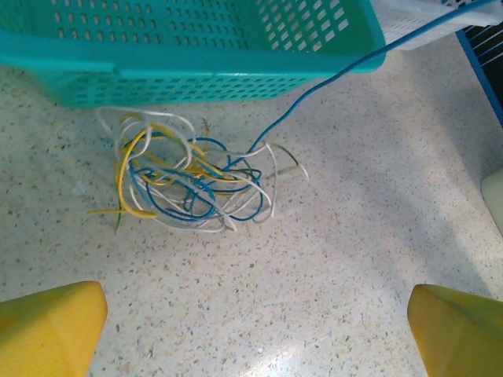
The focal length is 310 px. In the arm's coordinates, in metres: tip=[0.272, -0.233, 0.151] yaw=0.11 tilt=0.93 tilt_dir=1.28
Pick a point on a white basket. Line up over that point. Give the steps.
White basket: at (398, 16)
Going straight down, the gripper lands at: (161, 300)
Offset right in the image ≈ 0.173 m
Offset up in the image ≈ 0.255 m
Image right, in the arm's axes = (cos(yaw), sin(yaw)) = (cos(0.11), sin(0.11)) = (0.994, 0.110)
Image up, in the arm's axes = (-sin(yaw), cos(yaw)) = (-0.110, 0.994)
Move = offset right * image right + offset up * image up = 0.173 * (0.994, 0.110) + 0.255 * (-0.110, 0.994) = (0.144, 0.273) m
Target = tip + move = (0.272, -0.233) + (0.144, 0.273) = (0.416, 0.040) m
Distance to move = sqrt(0.144^2 + 0.273^2) = 0.309 m
Already lined up (within 0.02 m)? 0.309 >= 0.02, so no
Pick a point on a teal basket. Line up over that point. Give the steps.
Teal basket: at (95, 53)
Going straight down, the gripper lands at: (161, 300)
Offset right in the image ≈ -0.061 m
Offset up in the image ≈ 0.097 m
Image right, in the arm's axes = (cos(yaw), sin(yaw)) = (cos(0.11), sin(0.11)) = (0.994, 0.110)
Image up, in the arm's axes = (-sin(yaw), cos(yaw)) = (-0.110, 0.994)
Move = offset right * image right + offset up * image up = -0.061 * (0.994, 0.110) + 0.097 * (-0.110, 0.994) = (-0.071, 0.090) m
Target = tip + move = (0.272, -0.233) + (-0.071, 0.090) = (0.201, -0.143) m
Distance to move = sqrt((-0.071)^2 + 0.090^2) = 0.115 m
Already lined up (within 0.02 m)? 0.115 >= 0.02, so no
